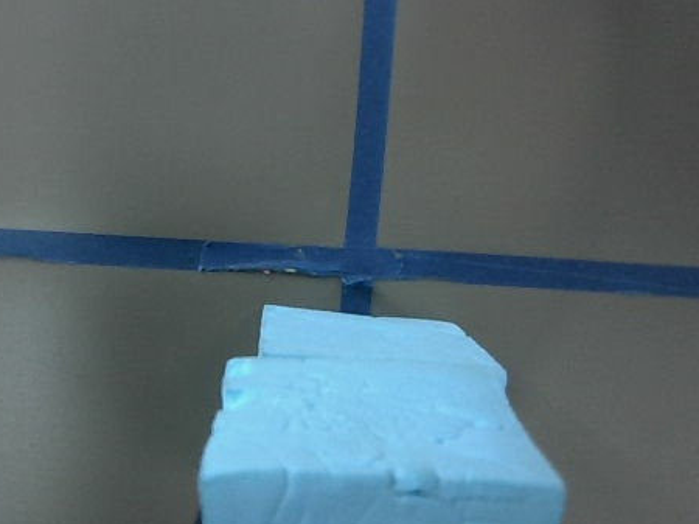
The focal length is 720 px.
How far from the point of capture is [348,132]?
226mm

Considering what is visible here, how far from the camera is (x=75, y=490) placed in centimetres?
23.0

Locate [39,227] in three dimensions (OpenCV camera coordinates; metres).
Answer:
(-0.098, -0.011, 0.222)

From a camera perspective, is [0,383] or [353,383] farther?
[0,383]

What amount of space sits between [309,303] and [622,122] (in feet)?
0.37

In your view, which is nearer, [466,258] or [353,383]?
[353,383]

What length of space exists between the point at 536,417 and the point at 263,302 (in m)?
0.10

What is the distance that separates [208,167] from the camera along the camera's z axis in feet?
0.73

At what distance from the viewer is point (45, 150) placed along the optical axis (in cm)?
22.0

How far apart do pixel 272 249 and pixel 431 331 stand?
56mm

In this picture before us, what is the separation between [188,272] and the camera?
0.744ft

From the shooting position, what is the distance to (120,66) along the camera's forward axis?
220 mm

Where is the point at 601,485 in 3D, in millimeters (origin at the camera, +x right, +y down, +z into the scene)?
(81, 72, 241)

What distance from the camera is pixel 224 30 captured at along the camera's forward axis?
22.1cm

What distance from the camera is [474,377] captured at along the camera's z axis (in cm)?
15.5

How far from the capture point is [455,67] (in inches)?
8.91

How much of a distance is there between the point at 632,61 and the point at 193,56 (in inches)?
5.42

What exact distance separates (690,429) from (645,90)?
4.32 inches

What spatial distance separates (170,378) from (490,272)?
0.11 m

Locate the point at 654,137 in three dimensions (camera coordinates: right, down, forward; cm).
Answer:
(9.6, -3.9, 23.2)
